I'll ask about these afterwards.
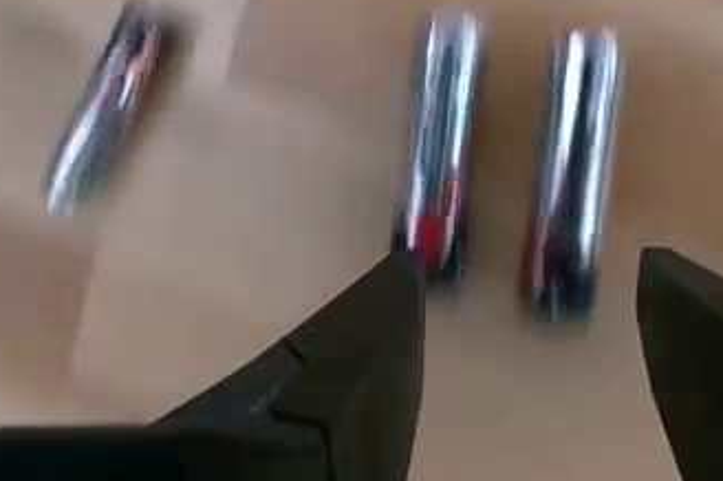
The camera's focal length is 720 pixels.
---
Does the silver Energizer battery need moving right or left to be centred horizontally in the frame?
left
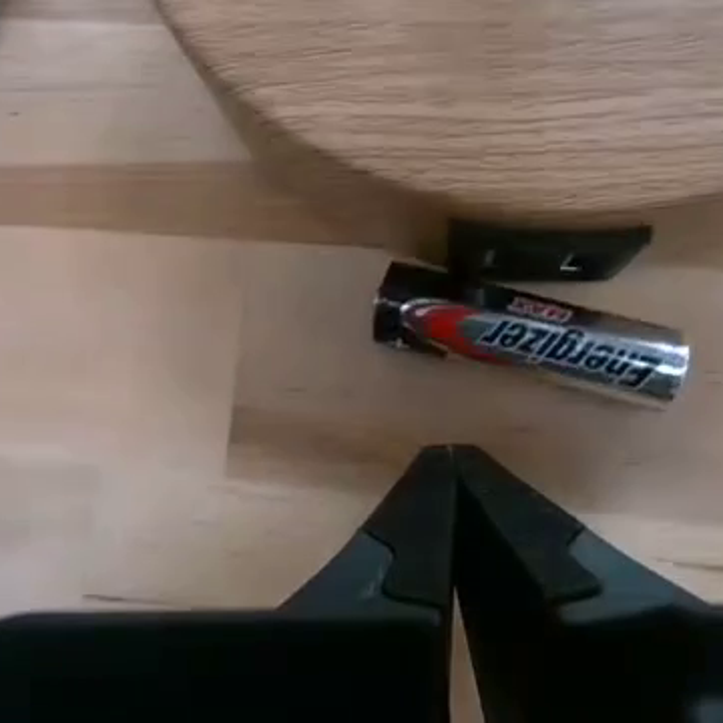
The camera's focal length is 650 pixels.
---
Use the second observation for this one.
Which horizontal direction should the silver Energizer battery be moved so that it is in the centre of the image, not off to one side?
left
